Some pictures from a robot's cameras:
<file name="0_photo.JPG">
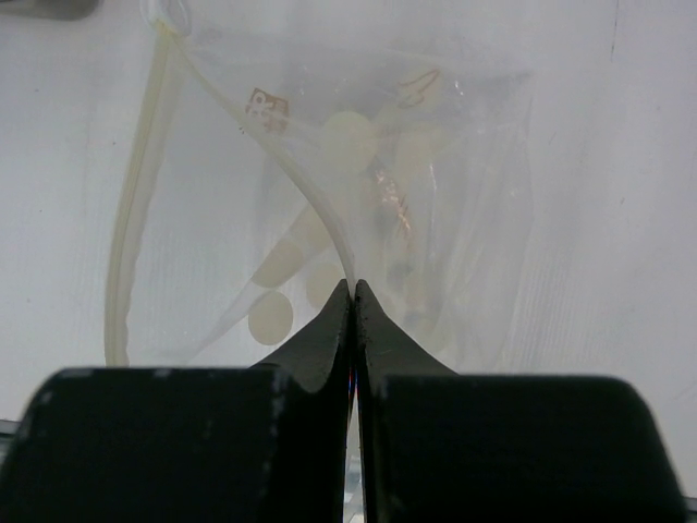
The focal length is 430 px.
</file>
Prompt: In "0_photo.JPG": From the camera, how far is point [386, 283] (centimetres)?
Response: 35.7

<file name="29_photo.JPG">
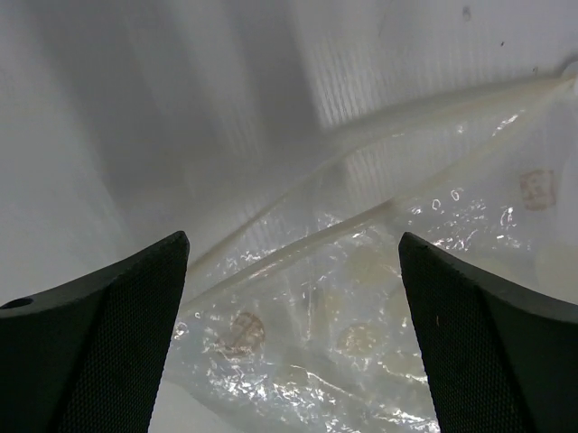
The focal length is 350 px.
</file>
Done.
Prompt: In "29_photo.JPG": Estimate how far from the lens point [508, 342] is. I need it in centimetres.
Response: 7.1

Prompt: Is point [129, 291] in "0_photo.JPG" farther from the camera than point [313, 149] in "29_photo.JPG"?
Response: yes

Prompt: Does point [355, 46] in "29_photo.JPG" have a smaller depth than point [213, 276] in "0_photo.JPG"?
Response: yes

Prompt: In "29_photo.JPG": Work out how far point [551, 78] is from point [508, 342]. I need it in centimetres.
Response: 19.6

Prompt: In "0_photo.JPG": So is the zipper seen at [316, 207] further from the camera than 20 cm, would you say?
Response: yes

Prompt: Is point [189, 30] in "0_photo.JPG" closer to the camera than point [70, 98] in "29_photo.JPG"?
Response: no

